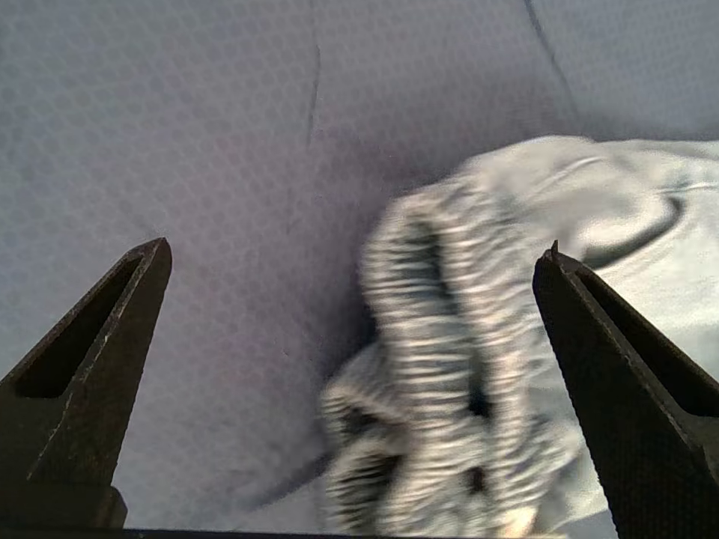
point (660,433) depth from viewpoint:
8.0 cm
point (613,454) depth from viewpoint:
9.2 cm
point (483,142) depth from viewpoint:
28.5 cm
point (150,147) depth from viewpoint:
20.7 cm
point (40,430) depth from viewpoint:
6.5 cm
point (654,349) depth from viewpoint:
9.4 cm
